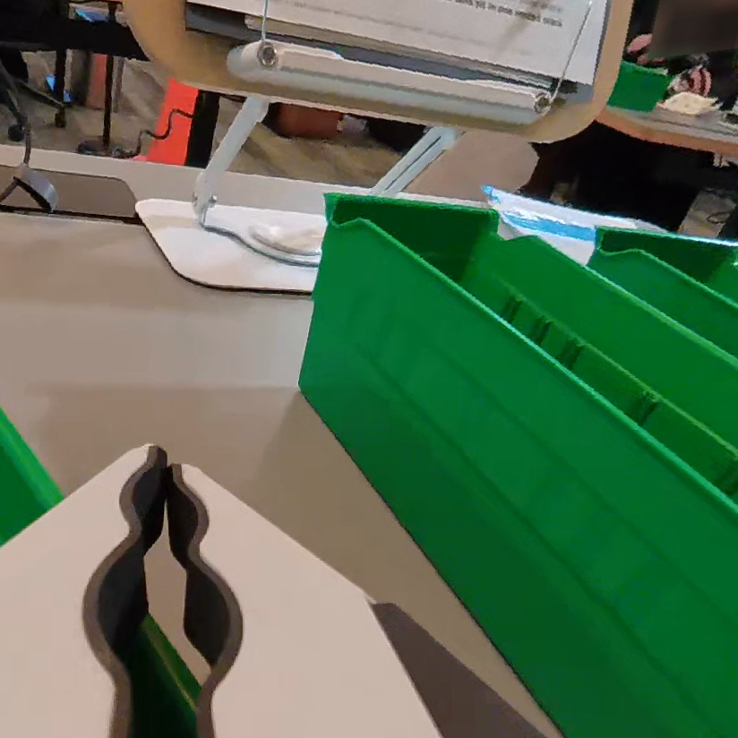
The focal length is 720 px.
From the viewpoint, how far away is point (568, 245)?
2.856 feet

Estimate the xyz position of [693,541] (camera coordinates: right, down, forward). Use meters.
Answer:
(0.085, 0.051, 0.223)

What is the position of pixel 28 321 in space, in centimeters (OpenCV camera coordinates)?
(-19.4, -2.7, 39.3)

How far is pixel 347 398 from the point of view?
14.85 inches

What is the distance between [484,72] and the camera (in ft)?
1.759

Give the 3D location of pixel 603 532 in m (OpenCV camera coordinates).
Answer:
(0.070, 0.055, 0.247)

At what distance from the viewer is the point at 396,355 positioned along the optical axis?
0.342 meters

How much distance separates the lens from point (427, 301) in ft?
1.061

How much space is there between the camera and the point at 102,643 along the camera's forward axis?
7.8cm

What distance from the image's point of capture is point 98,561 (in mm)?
91

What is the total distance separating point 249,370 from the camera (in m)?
0.424

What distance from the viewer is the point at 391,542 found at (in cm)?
32.5
